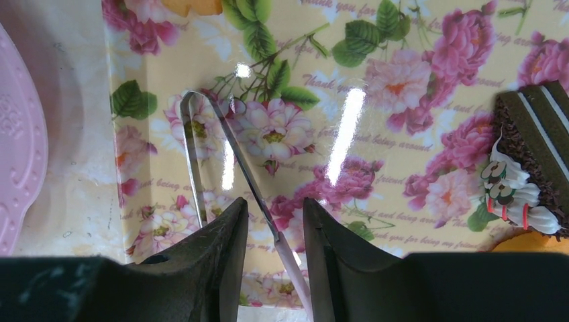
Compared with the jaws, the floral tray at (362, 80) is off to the right.
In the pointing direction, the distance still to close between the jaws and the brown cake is 0.023 meters.
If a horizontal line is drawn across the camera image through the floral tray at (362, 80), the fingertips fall below it.
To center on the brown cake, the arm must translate right.
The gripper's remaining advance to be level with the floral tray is 0.041 meters.
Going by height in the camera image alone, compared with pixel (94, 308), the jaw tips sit higher.
